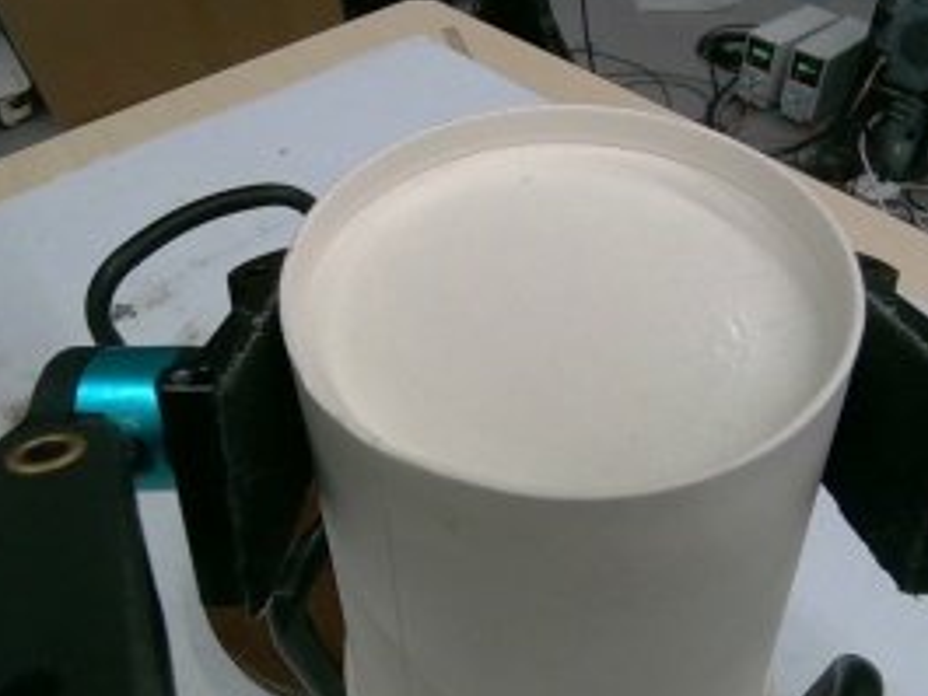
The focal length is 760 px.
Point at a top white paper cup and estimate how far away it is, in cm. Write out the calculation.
Position in the image: (565, 428)
Opposite edges: (309, 431), (831, 431)
Size in the image = 831 - 309 = 522 px
True size: about 5.4 cm
Depth = focal length * true size / size in the image = 760 * 5.4 / 522 = 7.9 cm
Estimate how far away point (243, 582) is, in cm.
8.3
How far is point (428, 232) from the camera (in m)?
0.098
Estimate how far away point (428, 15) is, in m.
0.619
